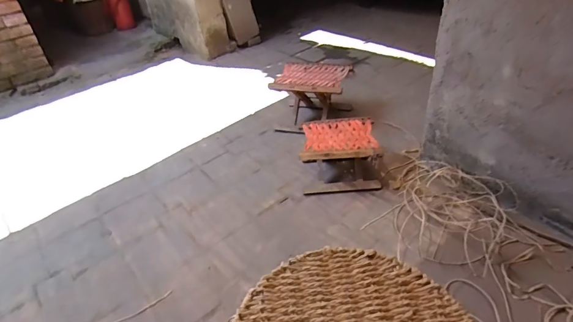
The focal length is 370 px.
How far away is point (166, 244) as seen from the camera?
1251mm

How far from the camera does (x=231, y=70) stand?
2482mm

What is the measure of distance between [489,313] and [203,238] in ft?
2.869

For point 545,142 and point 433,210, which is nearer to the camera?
point 545,142

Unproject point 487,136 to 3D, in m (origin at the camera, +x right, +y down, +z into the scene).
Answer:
(0.657, -0.081, 1.196)

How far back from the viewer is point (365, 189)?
1.377 metres

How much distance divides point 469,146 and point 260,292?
3.589 ft

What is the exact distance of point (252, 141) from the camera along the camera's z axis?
5.651ft

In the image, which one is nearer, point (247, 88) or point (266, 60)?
point (247, 88)

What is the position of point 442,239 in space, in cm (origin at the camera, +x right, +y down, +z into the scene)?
(48.2, 24.2, 113.4)

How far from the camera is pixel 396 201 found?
1.276m

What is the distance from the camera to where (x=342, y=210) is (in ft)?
4.306

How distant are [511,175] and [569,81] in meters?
0.370

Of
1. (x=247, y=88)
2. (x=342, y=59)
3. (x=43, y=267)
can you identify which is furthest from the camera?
(x=342, y=59)

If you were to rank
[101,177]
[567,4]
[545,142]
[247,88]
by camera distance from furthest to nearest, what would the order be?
[247,88]
[101,177]
[545,142]
[567,4]

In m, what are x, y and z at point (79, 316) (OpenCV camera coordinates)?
(-0.598, 0.451, 1.061)

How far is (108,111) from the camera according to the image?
224.0 cm

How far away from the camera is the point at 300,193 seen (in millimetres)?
1381

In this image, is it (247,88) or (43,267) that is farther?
(247,88)

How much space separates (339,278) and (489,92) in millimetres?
947

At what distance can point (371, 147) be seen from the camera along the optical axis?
51.33 inches

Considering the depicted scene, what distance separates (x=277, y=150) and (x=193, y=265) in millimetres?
681

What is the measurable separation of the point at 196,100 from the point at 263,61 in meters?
0.689
